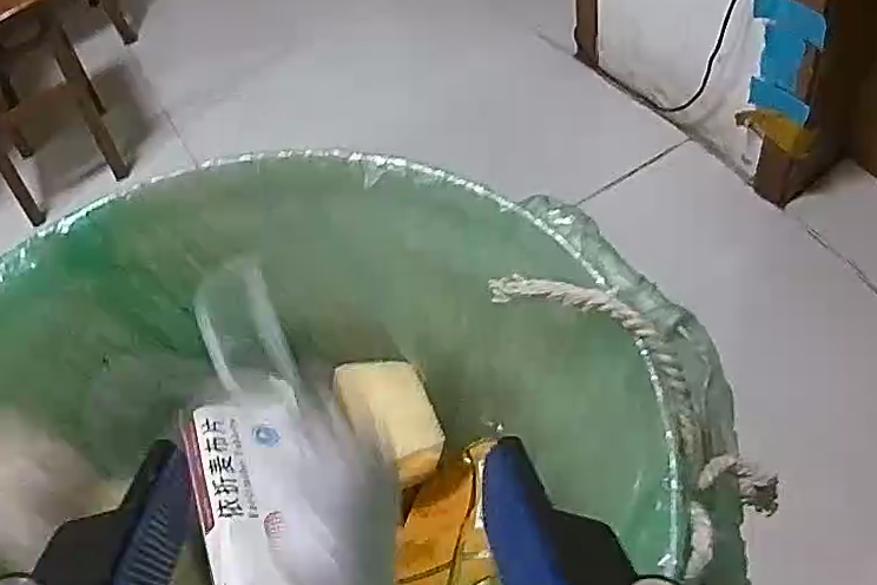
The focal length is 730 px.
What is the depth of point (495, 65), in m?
1.460
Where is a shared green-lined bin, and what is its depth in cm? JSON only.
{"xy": [78, 357], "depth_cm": 27.2}
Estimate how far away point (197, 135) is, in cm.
151.8
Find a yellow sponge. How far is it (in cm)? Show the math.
Position in the image: (380, 394)
Opposite edges: (365, 362), (423, 478)
Apparent size = √((423 − 365)² + (478 − 362)²) = 130 px
Real size ≈ 5.0 cm
Depth = focal length × real size ÷ apparent size = 730 × 5.0 ÷ 130 = 28.1 cm
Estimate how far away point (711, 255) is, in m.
1.041
